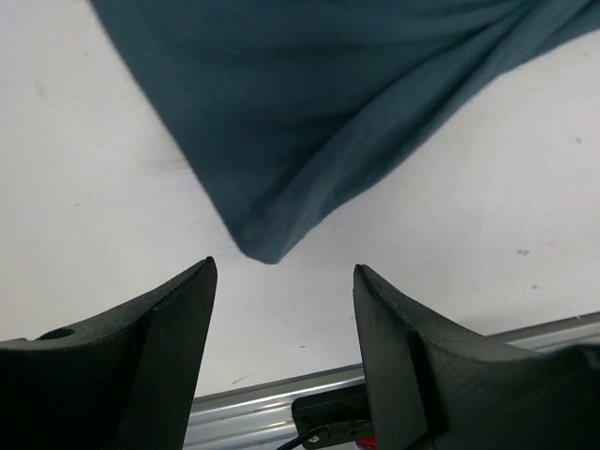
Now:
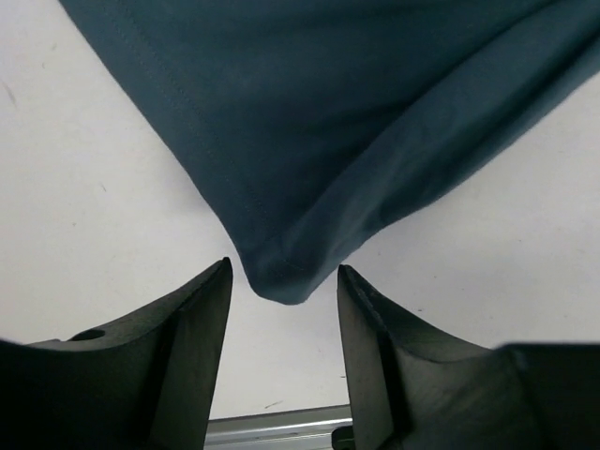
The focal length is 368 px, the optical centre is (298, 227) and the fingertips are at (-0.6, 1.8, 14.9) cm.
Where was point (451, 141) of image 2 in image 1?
[385, 137]
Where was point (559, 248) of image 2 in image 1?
[465, 227]
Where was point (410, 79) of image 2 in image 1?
[356, 94]
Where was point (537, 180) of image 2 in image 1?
[447, 171]
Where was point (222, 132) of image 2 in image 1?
[218, 127]
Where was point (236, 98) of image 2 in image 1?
[231, 103]
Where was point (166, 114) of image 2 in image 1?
[174, 111]
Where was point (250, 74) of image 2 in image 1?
[244, 86]
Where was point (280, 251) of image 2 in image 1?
[261, 222]
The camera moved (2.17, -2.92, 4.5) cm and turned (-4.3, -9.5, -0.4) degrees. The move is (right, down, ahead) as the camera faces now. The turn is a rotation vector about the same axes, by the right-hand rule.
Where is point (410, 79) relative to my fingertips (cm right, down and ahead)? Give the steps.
Match in image 1: (356, 94)
Lens distortion: small
Without the rotation = (356, 94) rotated by (4.3, 9.5, 0.4) degrees = (425, 56)
Disparity in y = 56 − 79 = -23 px
Pixels from centre = 56 − 227 = -171 px
Depth = (focal length × move down − pixels from centre × move ahead) ÷ disparity = (368 × (-2.92) − (-171) × 4.5) ÷ (-23) = (-1074.56 − (-769.5)) ÷ (-23) = -305.06 ÷ (-23) = 13.3 cm
Right of the camera = (x − centre x) × depth ÷ focal length = (410 − 298) × 13.3 ÷ 368 = 4.0 cm
Down from the camera = (y − centre y) × depth ÷ focal length = (79 − 227) × 13.3 ÷ 368 = -5.3 cm
Offset = (right, down, depth) − fingertips = (4.0, -5.3, 13.3) − (-0.6, 1.8, 14.9) = (4.6, -7.1, -1.6) cm
Would closing now pinch that exact spot? no
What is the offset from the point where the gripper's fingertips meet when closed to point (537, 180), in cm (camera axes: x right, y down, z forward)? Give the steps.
Match in image 1: (447, 171)
Lens distortion: small
Without the rotation = (447, 171) rotated by (4.3, 9.5, 0.4) degrees = (527, 137)
Disparity in y = 137 − 180 = -43 px
Pixels from centre = 137 − 227 = -90 px
Depth = (focal length × move down − pixels from centre × move ahead) ÷ disparity = (368 × (-2.92) − (-90) × 4.5) ÷ (-43) = (-1074.56 − (-405)) ÷ (-43) = -669.56 ÷ (-43) = 15.6 cm
Right of the camera = (x − centre x) × depth ÷ focal length = (537 − 298) × 15.6 ÷ 368 = 10.1 cm
Down from the camera = (y − centre y) × depth ÷ focal length = (180 − 227) × 15.6 ÷ 368 = -2.0 cm
Offset = (right, down, depth) − fingertips = (10.1, -2.0, 15.6) − (-0.6, 1.8, 14.9) = (10.7, -3.8, 0.7) cm
Would closing now pinch that exact spot? no
